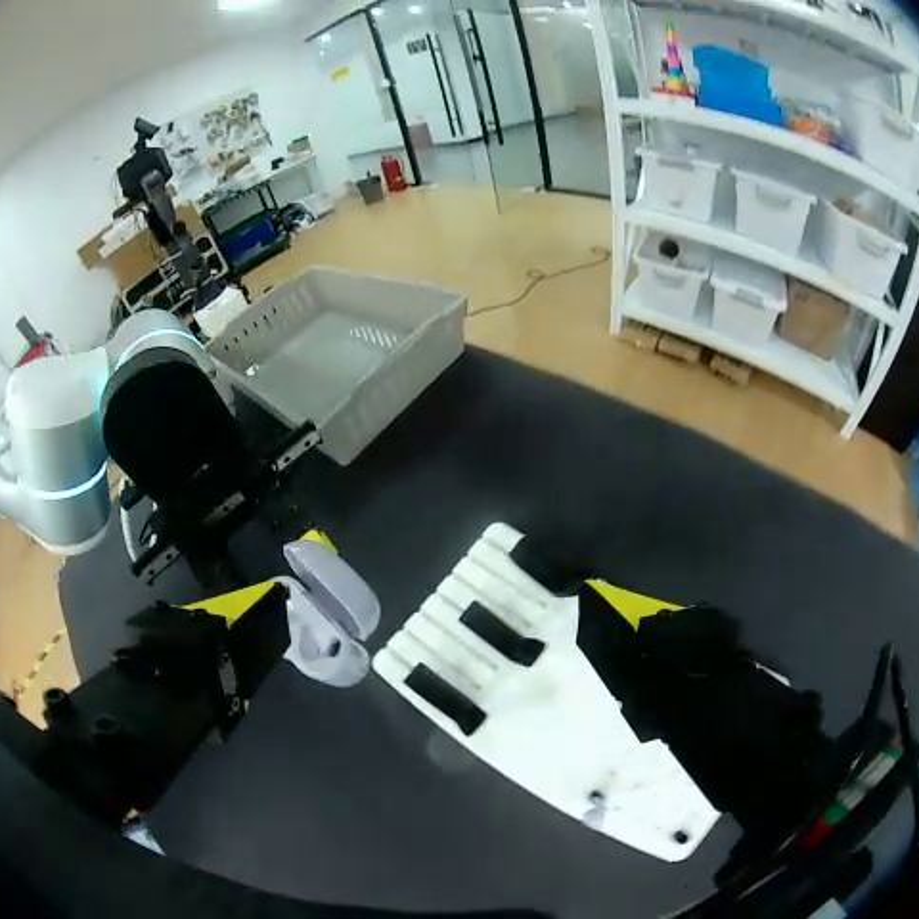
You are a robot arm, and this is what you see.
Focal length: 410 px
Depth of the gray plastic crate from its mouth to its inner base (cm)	7.9
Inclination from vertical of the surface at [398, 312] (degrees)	10
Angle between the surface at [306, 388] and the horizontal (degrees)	3
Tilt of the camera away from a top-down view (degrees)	40
